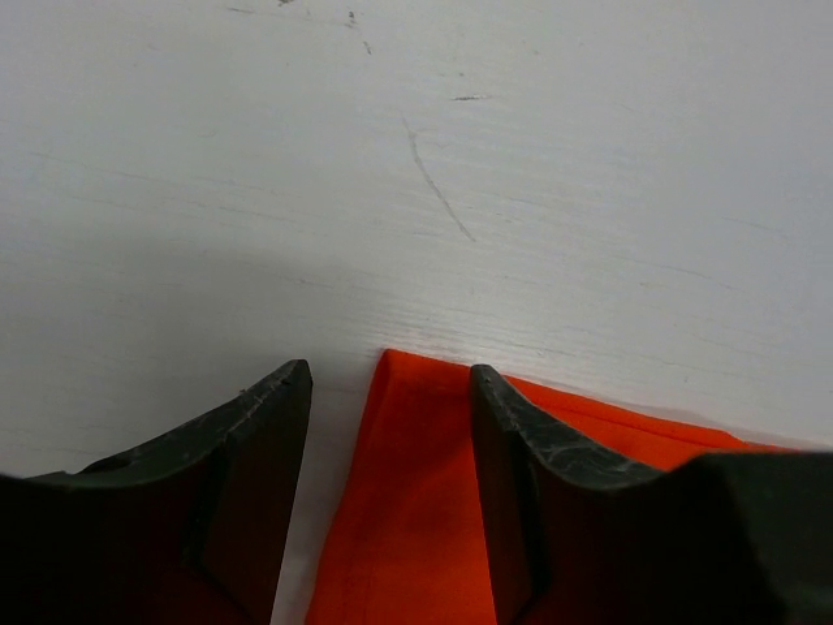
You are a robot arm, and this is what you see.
State the lateral offset of the pinched orange cloth @ (x=404, y=559) with respect to the gripper tips. Use inches.
From here, 0.2 inches to the right.

